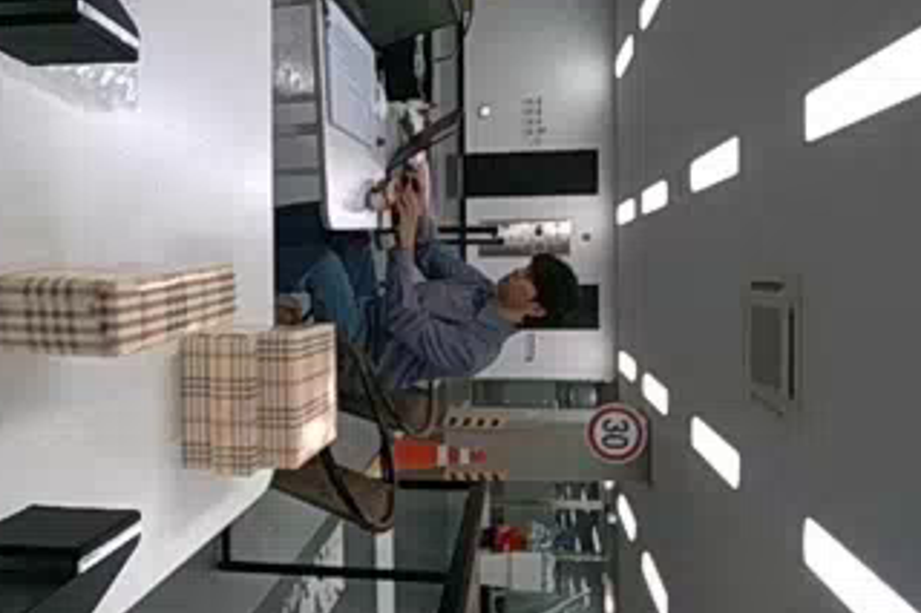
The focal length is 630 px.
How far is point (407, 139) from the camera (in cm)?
199.1
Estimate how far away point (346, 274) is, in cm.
191.4
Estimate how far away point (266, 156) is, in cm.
65.7
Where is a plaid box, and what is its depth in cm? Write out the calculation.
Position in the image: (53, 312)
Opposite edges: (75, 273), (78, 356)
Size in the image = √((78 - 75)² + (356 - 273)²) = 83 px
Real size ≈ 3.3 cm
Depth = focal length · real size / size in the image = 630 · 3.3 / 83 = 25.0 cm
